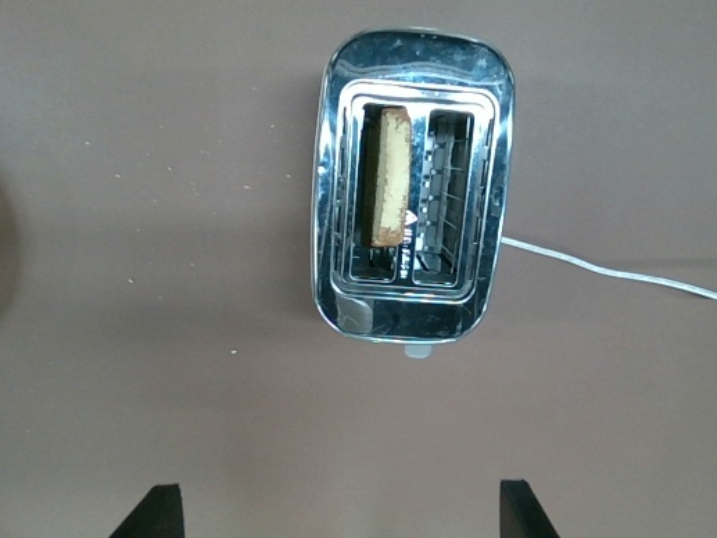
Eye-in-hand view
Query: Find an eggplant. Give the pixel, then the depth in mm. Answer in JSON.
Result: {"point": null, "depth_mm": null}
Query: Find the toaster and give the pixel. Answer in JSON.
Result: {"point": [412, 183]}
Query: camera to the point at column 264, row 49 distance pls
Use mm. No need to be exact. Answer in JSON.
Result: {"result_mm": 575}
